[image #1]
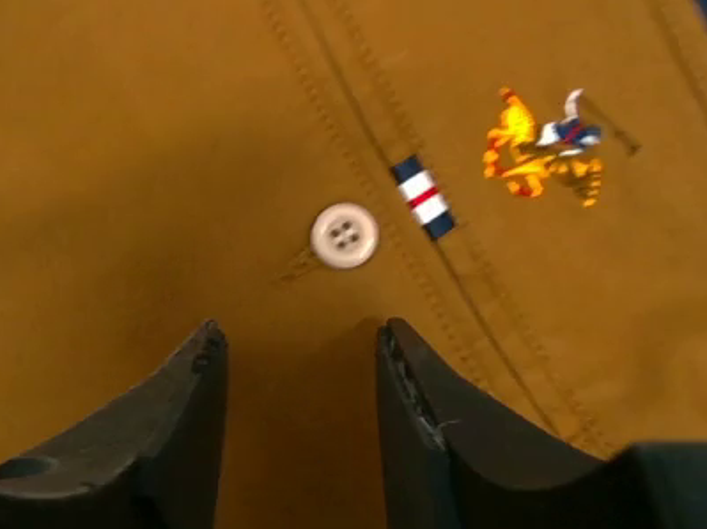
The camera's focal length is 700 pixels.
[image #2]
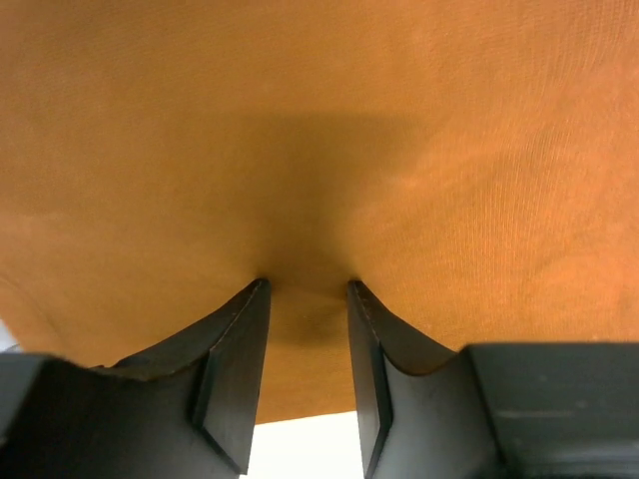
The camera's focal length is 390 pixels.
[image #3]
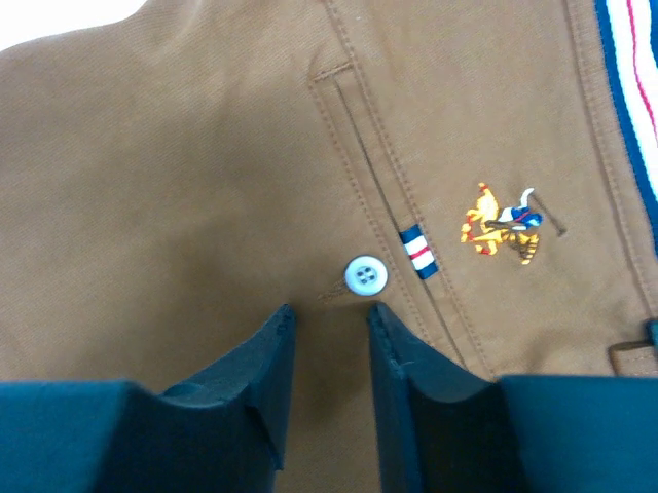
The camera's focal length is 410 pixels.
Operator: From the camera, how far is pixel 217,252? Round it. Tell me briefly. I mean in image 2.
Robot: 14 cm.
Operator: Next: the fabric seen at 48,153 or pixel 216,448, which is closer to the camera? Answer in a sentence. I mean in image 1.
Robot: It looks like pixel 216,448 is nearer.
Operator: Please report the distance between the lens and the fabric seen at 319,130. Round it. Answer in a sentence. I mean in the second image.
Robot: It's roughly 11 cm from the lens.
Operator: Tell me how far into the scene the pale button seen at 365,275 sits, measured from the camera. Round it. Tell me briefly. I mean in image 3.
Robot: About 14 cm.
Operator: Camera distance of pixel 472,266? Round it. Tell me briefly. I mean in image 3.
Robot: 14 cm, roughly.
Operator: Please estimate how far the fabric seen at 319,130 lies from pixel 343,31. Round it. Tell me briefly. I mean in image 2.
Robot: Around 3 cm, point to point.
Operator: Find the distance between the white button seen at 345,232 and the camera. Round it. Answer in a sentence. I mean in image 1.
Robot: Its depth is about 15 cm.
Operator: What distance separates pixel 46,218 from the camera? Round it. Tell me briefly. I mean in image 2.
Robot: 13 cm or so.
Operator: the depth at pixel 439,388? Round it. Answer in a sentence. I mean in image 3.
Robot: Pixel 439,388 sits about 7 cm away.
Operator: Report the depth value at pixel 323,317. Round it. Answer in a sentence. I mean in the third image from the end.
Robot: It's about 16 cm away.
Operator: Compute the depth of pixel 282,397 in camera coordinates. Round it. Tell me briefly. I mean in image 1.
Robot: Roughly 16 cm.
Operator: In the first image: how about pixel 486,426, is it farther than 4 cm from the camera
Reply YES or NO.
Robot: YES
